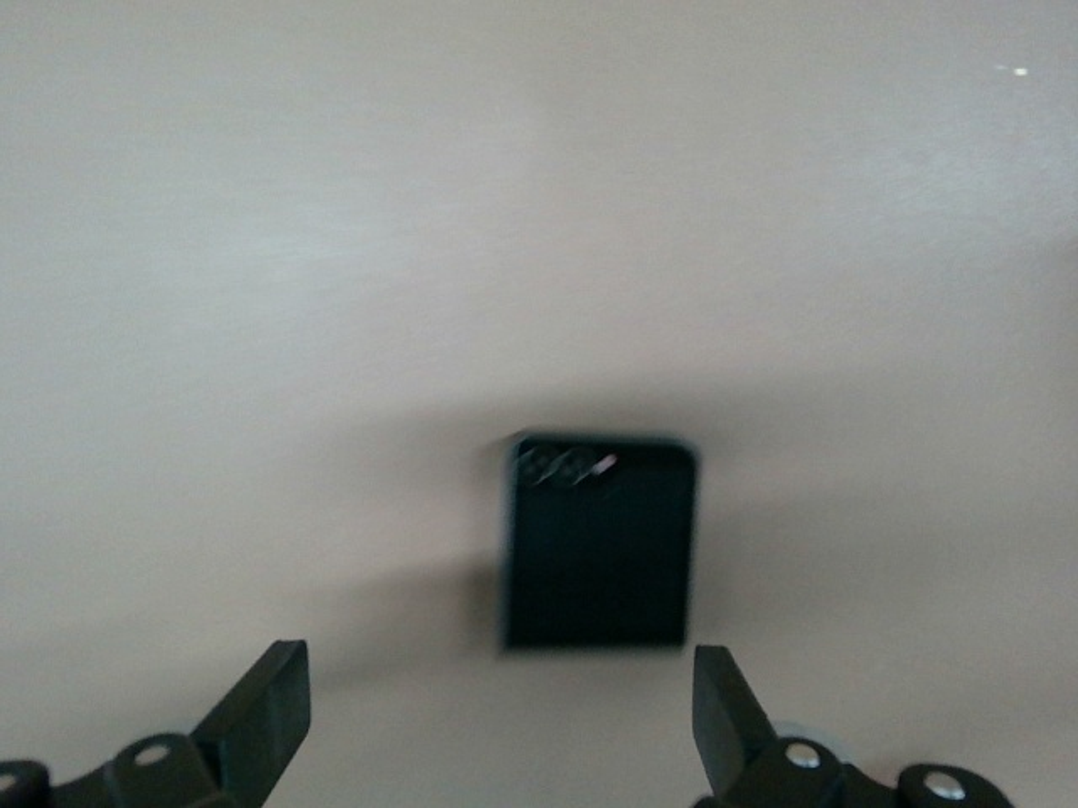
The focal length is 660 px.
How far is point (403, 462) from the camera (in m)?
0.241
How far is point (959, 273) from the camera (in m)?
0.261
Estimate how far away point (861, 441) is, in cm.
26.4
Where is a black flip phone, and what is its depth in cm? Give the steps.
Location: (600, 504)
Endpoints: (594, 646), (604, 437)
Size in the image = √((604 − 594)² + (646 − 437)²) = 209 px
Real size ≈ 7.8 cm
Distance from the camera = focal length × real size ÷ size in the image = 660 × 7.8 ÷ 209 = 24.6 cm
